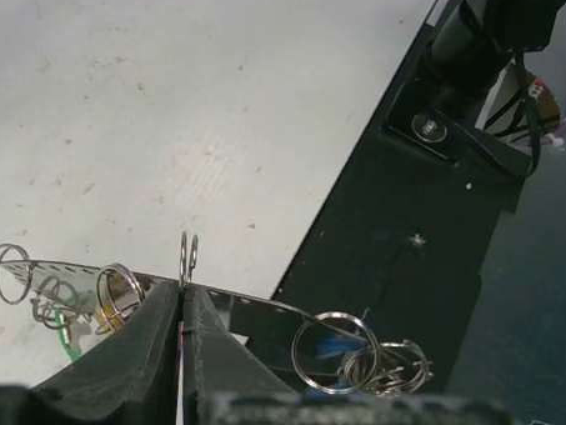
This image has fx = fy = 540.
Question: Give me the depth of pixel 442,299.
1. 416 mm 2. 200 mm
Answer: 1

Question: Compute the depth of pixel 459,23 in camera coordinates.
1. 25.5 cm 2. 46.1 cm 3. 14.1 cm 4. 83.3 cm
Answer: 2

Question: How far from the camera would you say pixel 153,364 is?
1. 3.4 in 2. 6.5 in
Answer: 1

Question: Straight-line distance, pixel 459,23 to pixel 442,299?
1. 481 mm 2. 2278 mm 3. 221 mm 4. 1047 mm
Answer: 3

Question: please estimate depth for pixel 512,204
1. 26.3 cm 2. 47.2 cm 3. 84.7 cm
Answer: 2

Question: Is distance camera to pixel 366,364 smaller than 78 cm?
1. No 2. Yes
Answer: 2

